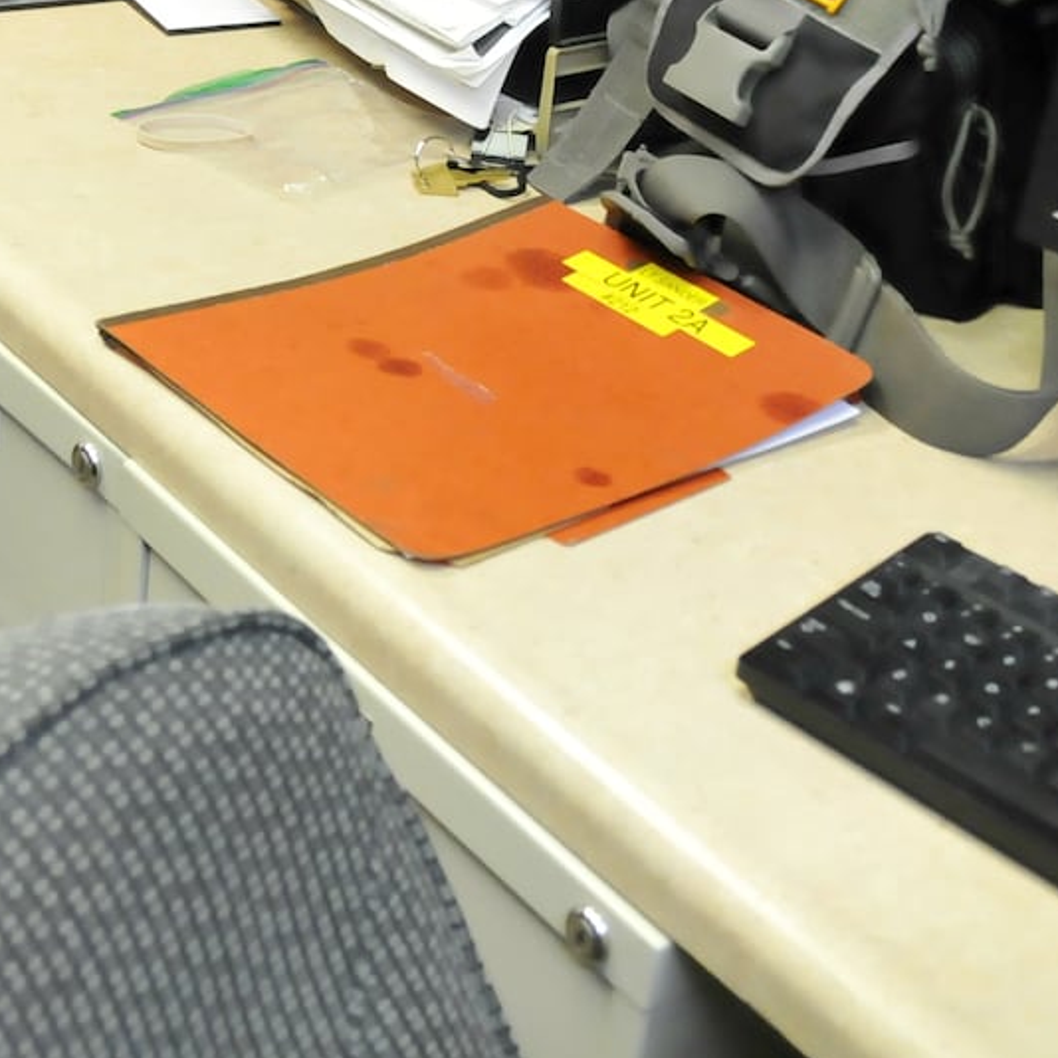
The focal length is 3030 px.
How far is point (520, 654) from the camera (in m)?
1.317
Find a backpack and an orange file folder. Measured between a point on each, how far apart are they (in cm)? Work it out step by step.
Backpack: pixel (860, 80), depth ≈ 151.1 cm
Orange file folder: pixel (490, 375), depth ≈ 148.5 cm
Gap in the image plane ≈ 23.7 cm
Depth gap = 151.1 − 148.5 = 2.6 cm
Distance = √(gap in the image plane² + depth gap²) = √(23.7² + 2.6²) = 23.8 cm
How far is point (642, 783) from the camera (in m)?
1.259
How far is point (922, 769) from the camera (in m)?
1.260
